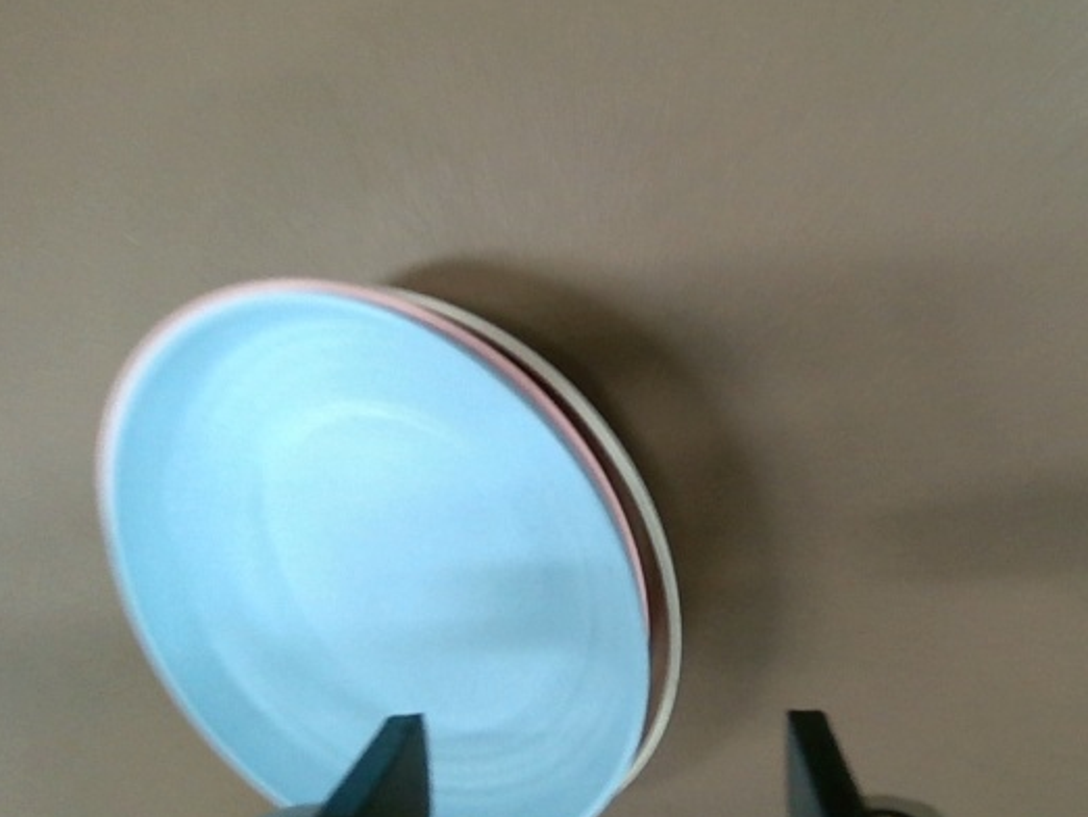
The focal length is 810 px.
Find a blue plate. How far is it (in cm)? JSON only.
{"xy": [363, 572], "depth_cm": 26.9}
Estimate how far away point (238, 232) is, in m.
0.27
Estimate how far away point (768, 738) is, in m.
0.26
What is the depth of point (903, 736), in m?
0.24
